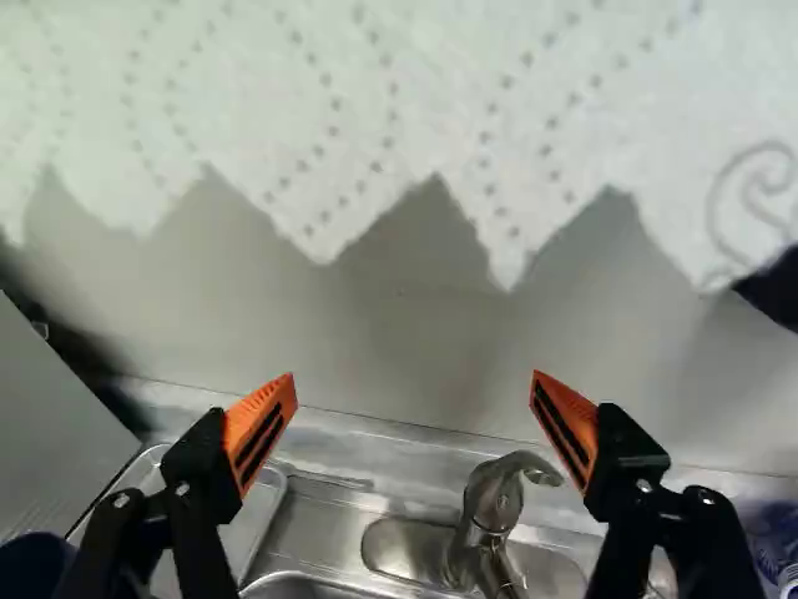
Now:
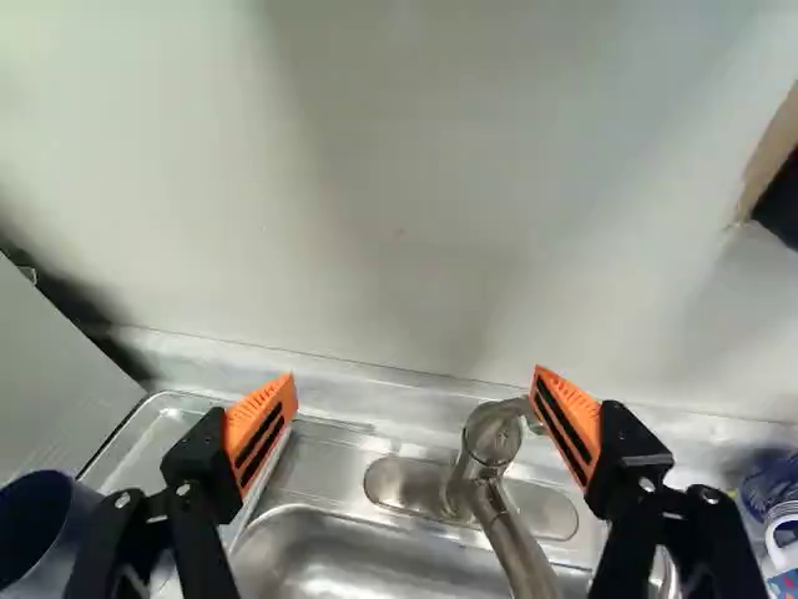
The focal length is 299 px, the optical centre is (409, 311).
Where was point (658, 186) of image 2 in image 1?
[637, 256]
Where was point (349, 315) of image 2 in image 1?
[349, 368]
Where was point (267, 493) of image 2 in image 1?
[260, 558]
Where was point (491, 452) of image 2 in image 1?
[493, 517]
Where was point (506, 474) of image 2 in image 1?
[511, 538]
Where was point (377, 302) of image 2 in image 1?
[377, 357]
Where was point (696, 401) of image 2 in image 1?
[699, 455]
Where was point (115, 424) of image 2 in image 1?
[106, 480]
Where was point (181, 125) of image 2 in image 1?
[201, 200]
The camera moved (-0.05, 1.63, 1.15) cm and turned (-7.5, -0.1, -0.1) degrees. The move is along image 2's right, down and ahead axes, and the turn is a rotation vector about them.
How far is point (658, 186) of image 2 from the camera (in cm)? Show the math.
Same point in image 1: (637, 256)
Lens distortion: small
Without the rotation = (637, 256) rotated by (7.5, 0.1, 0.1) degrees = (646, 215)
Shift in y = 215 - 186 = 29 px
Pixels from centre = 215 - 311 = -96 px
Depth = (focal length * move down - pixels from centre * move ahead) / shift = (299 * 1.63 - (-96) * 1.15) / 29 = (487.37 - (-110.4)) / 29 = 597.77 / 29 = 20.6 cm
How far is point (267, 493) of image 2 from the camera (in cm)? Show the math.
Same point in image 1: (260, 558)
Lens distortion: small
Without the rotation = (260, 558) rotated by (7.5, 0.1, 0.1) degrees = (274, 498)
Shift in x = 274 - 267 = 7 px, too small to triangulate
Depth by eye ≈ 37.2 cm
